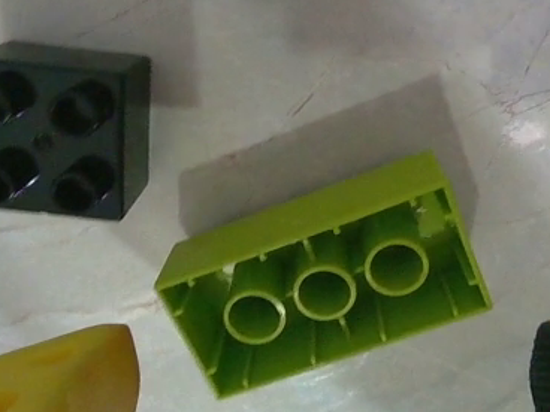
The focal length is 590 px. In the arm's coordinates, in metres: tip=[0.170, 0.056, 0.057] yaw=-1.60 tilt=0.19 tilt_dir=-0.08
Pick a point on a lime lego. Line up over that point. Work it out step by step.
Lime lego: at (326, 273)
Going straight down, the gripper lands at: (333, 263)
Error right in the image: about -0.002 m
Error up in the image: about -0.006 m
Image right, in the arm's axes = (cos(yaw), sin(yaw)) = (cos(-1.60), sin(-1.60)) = (-0.029, -1.000)
Image up, in the arm's axes = (-sin(yaw), cos(yaw)) = (1.000, -0.029)
Move = error right * image right + error up * image up = -0.002 * (-0.029, -1.000) + (-0.006) * (1.000, -0.029) = (-0.006, 0.002) m
New position = tip + move = (0.170, 0.056) + (-0.006, 0.002) = (0.164, 0.058) m
Length of the move = sqrt((-0.006)^2 + 0.002^2) = 0.006 m
Lined up already (within 0.02 m)? 0.006 < 0.02, so yes
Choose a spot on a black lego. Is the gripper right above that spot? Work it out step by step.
Black lego: at (54, 130)
Going straight down, the gripper lands at: (333, 263)
Error right in the image: about -0.052 m
Error up in the image: about 0.030 m
Image right, in the arm's axes = (cos(yaw), sin(yaw)) = (cos(-1.60), sin(-1.60)) = (-0.029, -1.000)
Image up, in the arm's axes = (-sin(yaw), cos(yaw)) = (1.000, -0.029)
Move = error right * image right + error up * image up = -0.052 * (-0.029, -1.000) + 0.030 * (1.000, -0.029) = (0.032, 0.051) m
New position = tip + move = (0.170, 0.056) + (0.032, 0.051) = (0.202, 0.107) m
Length of the move = sqrt(0.032^2 + 0.051^2) = 0.060 m
Lined up (within 0.02 m)? 0.060 >= 0.02, so no
